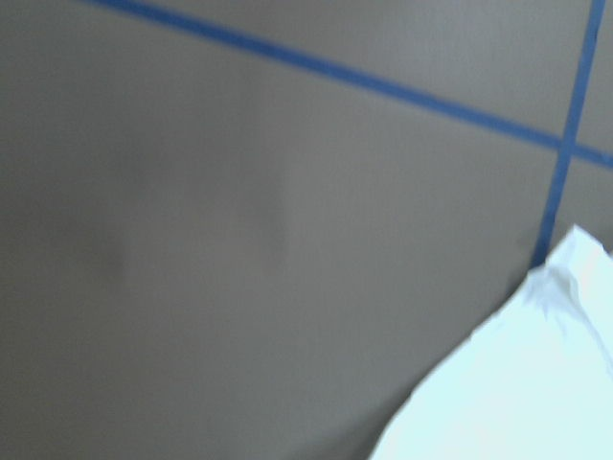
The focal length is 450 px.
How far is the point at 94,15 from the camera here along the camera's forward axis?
0.235 meters

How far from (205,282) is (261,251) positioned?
3.5 cm

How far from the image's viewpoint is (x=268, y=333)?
0.834 feet

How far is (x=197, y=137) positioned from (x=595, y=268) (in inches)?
10.22

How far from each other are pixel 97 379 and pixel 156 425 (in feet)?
0.135

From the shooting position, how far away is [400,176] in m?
0.264

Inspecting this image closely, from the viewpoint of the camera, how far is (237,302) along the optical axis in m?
0.251

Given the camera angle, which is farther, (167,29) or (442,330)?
(442,330)

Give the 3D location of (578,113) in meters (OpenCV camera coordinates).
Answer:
(0.173, -0.076, 0.283)

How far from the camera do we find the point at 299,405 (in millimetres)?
259

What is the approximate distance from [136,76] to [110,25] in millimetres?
29

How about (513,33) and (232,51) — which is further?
(513,33)

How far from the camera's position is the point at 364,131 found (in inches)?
10.23

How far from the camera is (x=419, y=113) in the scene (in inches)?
10.43

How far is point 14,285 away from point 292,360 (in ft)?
0.504

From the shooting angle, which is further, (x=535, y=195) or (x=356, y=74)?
(x=535, y=195)

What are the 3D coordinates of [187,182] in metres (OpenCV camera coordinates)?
(-0.066, -0.027, 0.244)

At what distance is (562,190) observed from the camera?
11.10 inches

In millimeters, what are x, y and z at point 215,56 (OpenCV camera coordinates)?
(-50, -97, 245)

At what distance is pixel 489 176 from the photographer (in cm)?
27.3

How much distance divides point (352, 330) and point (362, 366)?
0.023 meters
